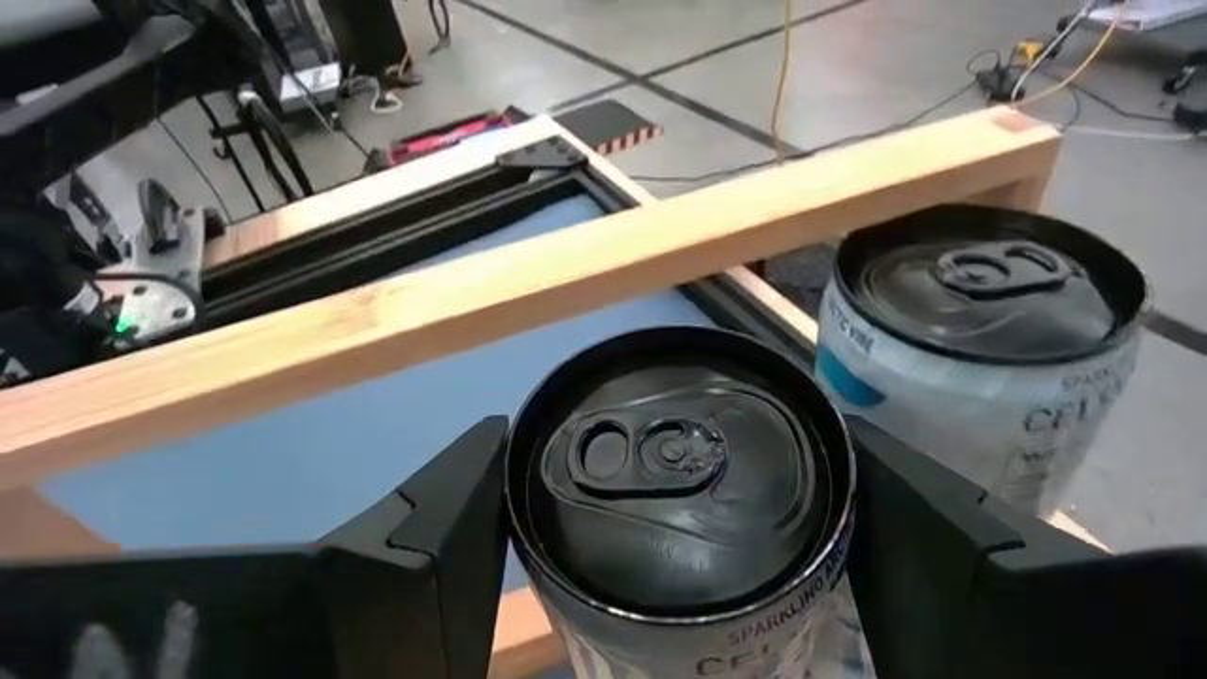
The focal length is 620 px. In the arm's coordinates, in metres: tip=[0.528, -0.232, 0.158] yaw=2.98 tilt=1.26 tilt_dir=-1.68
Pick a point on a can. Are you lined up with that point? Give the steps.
Can: at (674, 495)
Going straight down, the gripper lands at: (668, 446)
Gap right in the image ≈ 0.000 m
Gap up in the image ≈ -0.020 m
Image right, in the arm's axes = (cos(yaw), sin(yaw)) = (cos(2.98), sin(2.98)) = (-0.987, 0.161)
Image up, in the arm's axes = (-sin(yaw), cos(yaw)) = (-0.161, -0.987)
Move = gap right × image right + gap up × image up = 0.000 × (-0.987, 0.161) + (-0.020) × (-0.161, -0.987) = (0.003, 0.020) m
Target = tip + move = (0.528, -0.232) + (0.003, 0.020) = (0.531, -0.212) m
Length of the move = √(0.003² + 0.020²) = 0.02022 m
Lined up (within 0.02 m)? 0.02022 ≥ 0.02, so no
